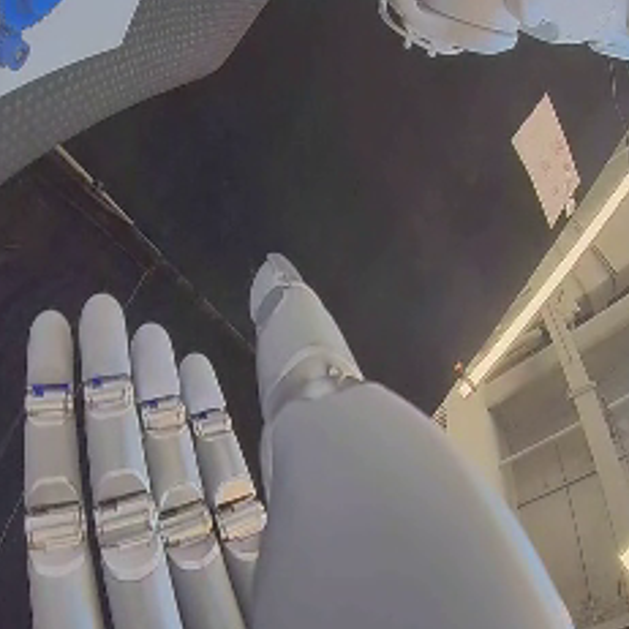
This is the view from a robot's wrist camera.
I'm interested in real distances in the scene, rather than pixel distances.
What is the direct line distance between pixel (407, 91) and pixel (622, 423)? Use a full sentence.
Pixel (622, 423) lies at a distance from pixel (407, 91) of about 2.570 meters.
What is the direct line distance between pixel (627, 268) and pixel (586, 458)? Use a full sentence.
Pixel (586, 458) lies at a distance from pixel (627, 268) of about 1.411 meters.
What is the direct line distance between pixel (132, 115) and pixel (85, 96)? Use a full sentence.
Pixel (85, 96) lies at a distance from pixel (132, 115) of about 0.617 meters.
How far away from the viewer does pixel (85, 96) sit? Use a full sentence.
The distance from the camera to pixel (85, 96) is 0.308 meters.
